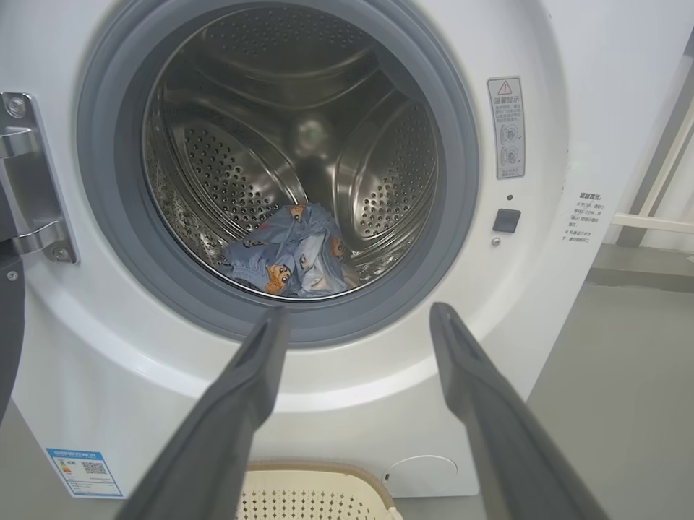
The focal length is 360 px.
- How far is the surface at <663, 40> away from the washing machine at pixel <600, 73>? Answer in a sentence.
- The 3D distance between the surface at <663, 40> and the washing machine at pixel <600, 73> comes to 4.9 centimetres.
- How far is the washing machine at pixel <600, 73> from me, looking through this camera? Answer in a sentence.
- The camera is separated from the washing machine at pixel <600, 73> by 23.3 centimetres.
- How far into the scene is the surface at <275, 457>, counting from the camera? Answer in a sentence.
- Looking through the camera, the surface at <275, 457> is about 43.1 centimetres away.
